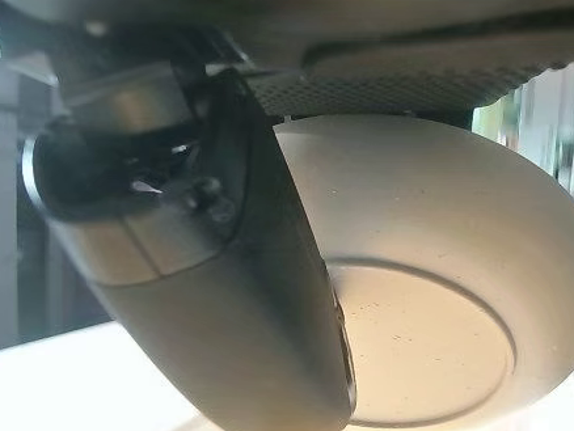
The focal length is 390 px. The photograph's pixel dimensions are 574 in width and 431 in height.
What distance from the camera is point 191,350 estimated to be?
3.60 inches

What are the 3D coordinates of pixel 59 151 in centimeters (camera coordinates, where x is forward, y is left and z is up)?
(6.4, 3.2, 0.9)

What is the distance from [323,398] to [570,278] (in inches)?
3.96

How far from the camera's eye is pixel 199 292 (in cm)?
8.2

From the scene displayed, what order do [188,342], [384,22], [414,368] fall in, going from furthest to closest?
1. [414,368]
2. [188,342]
3. [384,22]

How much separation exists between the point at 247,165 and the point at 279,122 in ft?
0.166

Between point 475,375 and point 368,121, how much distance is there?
0.104 metres

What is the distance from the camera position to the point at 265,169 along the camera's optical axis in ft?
0.228

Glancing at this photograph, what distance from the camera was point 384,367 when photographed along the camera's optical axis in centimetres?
13.8

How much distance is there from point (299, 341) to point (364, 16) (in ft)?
0.222

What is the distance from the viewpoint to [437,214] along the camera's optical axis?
0.370 ft

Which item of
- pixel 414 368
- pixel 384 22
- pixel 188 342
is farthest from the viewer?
pixel 414 368

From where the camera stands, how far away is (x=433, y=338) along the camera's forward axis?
5.24 inches

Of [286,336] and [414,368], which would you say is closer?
[286,336]

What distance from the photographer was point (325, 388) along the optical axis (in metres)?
0.099

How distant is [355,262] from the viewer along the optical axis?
0.112 metres

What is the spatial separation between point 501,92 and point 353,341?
0.090m

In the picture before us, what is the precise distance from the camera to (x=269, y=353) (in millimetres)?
93

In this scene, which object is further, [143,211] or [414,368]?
[414,368]

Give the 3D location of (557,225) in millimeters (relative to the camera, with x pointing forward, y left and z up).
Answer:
(129, -94, -3)

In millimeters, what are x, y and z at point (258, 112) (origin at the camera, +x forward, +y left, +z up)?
(72, 4, 17)

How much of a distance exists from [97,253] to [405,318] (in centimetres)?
9.4

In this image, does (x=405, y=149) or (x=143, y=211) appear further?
(x=405, y=149)
